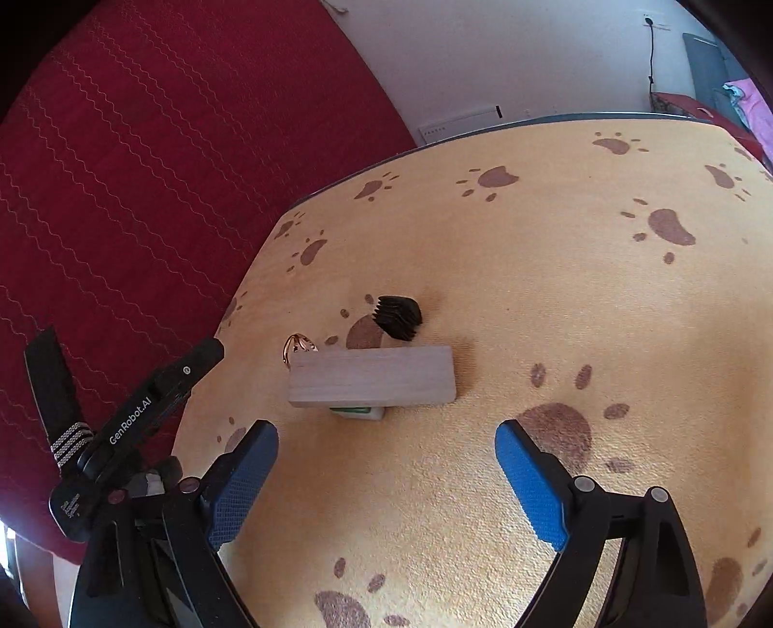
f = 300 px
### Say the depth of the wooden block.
I'd say 0.155 metres.

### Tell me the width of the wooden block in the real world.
Best guess: 0.031 metres.

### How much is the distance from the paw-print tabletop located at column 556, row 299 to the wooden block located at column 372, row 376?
That's roughly 0.116 metres.

